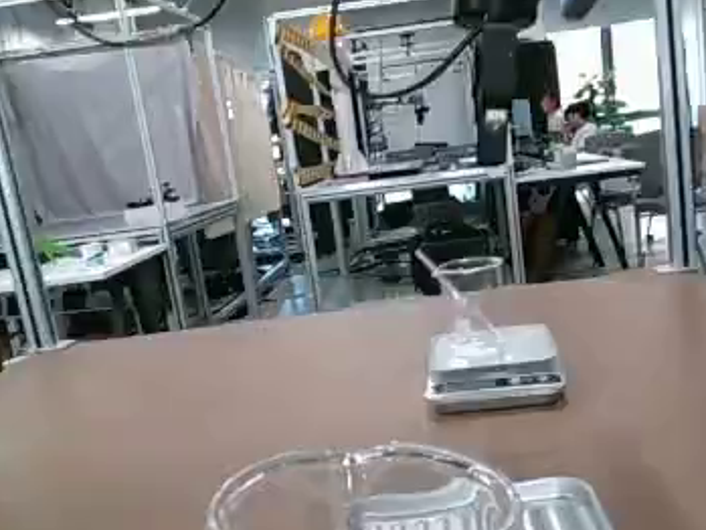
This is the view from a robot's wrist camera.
Query: How far from the camera would you say point (114, 446) is?
a. 34.3 inches
b. 72.0 inches
c. 151.0 inches
d. 316.8 inches
Result: a
Query: Tell me which of point (314, 506) and point (116, 470) is more distant from the lens.
a. point (314, 506)
b. point (116, 470)
Result: b
Query: Any idea how far point (187, 340) is from point (409, 357)?
a. 37.8 inches
b. 18.3 inches
c. 8.9 inches
d. 4.3 inches
Result: b
Query: Measure point (480, 429) to point (300, 357), straight line.
a. 16.5 inches
b. 26.1 inches
Result: a
Query: Distance of point (300, 357) from the lens?
a. 44.0 inches
b. 22.6 inches
Result: a
Query: Say whether point (480, 429) is located less than 20 inches from the camera that shot this.
a. Yes
b. No
Result: b
Query: Estimate the distance between the camera and point (187, 340).
a. 28.2 inches
b. 8.1 inches
c. 15.1 inches
d. 52.7 inches
Result: d
